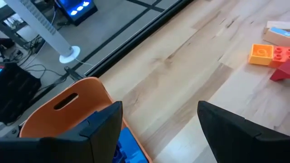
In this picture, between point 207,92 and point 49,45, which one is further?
point 49,45

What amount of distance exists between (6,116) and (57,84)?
54.1 cm

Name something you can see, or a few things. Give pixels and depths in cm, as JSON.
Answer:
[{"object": "blue block", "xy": [129, 145], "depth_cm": 20.2}]

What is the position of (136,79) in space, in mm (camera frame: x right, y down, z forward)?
(-22, -7, 329)

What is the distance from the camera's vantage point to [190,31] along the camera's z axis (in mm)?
370

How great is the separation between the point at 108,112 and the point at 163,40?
1.066ft

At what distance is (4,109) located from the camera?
56.56 inches

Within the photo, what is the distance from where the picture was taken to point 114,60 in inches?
14.51

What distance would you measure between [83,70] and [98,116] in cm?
172.3

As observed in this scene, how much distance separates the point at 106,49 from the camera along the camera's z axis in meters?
1.75

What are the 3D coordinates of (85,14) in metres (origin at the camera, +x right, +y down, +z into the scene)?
(-0.964, -1.085, 2.304)

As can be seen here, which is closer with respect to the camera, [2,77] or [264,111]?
[264,111]

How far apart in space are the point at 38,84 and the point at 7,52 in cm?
135.4

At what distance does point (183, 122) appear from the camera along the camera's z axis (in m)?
0.25

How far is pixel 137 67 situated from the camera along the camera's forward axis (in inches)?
13.69

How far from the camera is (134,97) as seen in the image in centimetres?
30.4

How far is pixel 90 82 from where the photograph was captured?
0.26 meters

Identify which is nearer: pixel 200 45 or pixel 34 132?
pixel 34 132
